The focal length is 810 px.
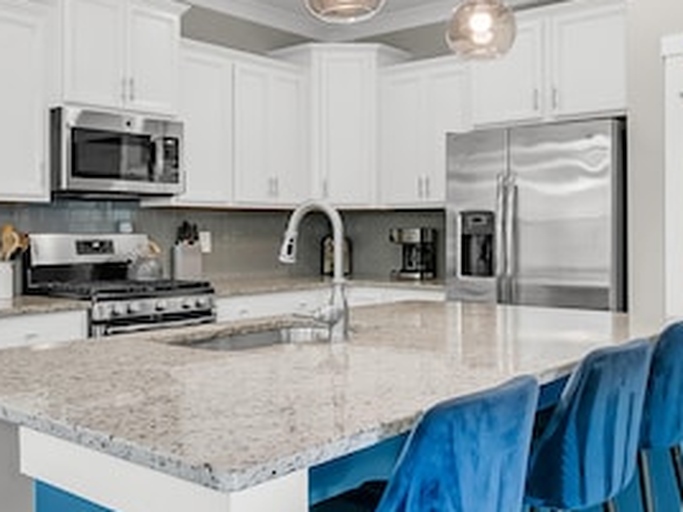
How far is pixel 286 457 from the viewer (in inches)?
44.8

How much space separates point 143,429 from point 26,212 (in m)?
3.12

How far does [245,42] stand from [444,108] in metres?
1.42

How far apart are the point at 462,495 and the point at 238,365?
0.70 m

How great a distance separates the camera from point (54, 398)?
145 cm

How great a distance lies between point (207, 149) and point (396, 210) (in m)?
1.53

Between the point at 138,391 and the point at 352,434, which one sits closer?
the point at 352,434

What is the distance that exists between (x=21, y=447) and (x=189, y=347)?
804 millimetres

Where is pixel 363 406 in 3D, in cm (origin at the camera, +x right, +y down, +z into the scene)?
(3, 27, 147)

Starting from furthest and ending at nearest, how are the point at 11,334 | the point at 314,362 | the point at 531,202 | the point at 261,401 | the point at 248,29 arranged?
the point at 248,29 > the point at 531,202 > the point at 11,334 > the point at 314,362 > the point at 261,401

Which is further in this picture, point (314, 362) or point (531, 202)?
point (531, 202)

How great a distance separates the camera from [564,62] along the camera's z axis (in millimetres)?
4507

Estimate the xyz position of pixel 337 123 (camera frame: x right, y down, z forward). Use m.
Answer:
(-0.04, -0.87, 5.33)

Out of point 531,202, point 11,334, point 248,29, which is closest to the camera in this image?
point 11,334

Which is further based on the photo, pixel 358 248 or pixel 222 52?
pixel 358 248

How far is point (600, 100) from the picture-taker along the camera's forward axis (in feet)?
14.5

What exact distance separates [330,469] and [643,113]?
10.2 ft

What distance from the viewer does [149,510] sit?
1.22 meters

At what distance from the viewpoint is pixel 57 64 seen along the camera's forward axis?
12.3ft

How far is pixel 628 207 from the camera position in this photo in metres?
4.13

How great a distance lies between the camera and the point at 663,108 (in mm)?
3997

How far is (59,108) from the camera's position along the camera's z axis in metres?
3.77

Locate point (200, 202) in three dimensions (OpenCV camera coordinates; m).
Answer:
(-0.86, -0.32, 4.78)
